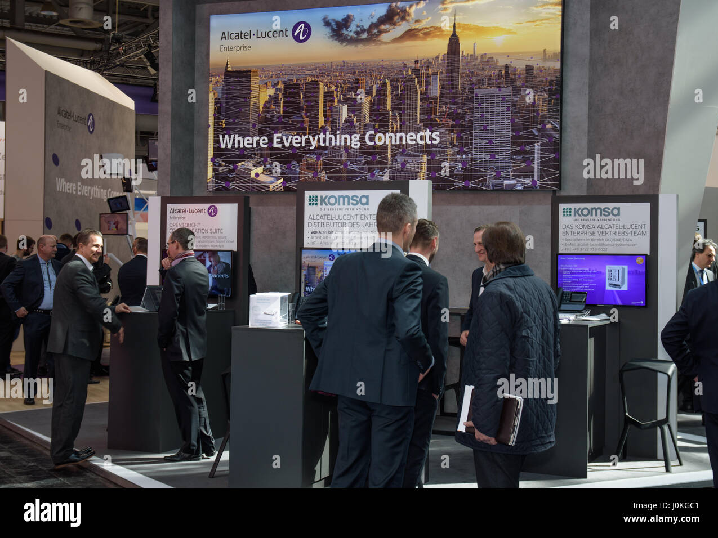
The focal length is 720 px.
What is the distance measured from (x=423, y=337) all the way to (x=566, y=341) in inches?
78.7

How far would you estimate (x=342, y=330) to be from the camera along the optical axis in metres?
3.19

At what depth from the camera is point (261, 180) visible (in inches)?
297

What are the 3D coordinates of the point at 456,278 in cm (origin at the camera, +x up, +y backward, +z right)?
(-10, -709, 96)

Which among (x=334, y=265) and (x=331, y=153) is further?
(x=331, y=153)

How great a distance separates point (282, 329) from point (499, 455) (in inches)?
63.4

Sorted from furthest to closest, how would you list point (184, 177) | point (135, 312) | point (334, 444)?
point (184, 177)
point (135, 312)
point (334, 444)

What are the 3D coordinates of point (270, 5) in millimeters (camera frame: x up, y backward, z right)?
(2784, -7624, -935)

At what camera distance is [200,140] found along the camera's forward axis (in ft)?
25.5

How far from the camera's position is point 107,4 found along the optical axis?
14.5 metres

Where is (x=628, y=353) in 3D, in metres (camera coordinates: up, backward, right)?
(-0.63, -5.41, 2.02)

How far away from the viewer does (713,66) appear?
612 cm

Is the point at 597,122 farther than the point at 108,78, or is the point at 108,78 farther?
the point at 108,78

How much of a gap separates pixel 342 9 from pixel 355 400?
208 inches

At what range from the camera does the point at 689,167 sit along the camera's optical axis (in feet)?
20.3

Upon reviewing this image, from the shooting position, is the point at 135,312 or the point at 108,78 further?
the point at 108,78

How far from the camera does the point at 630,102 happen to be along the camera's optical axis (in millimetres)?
6624

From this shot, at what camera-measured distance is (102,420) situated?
6340mm

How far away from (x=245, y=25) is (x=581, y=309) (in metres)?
4.63

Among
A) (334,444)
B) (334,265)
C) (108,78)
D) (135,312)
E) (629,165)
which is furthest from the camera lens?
(108,78)

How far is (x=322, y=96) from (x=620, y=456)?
14.5 ft

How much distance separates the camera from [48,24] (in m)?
15.7

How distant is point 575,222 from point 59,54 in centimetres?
1366
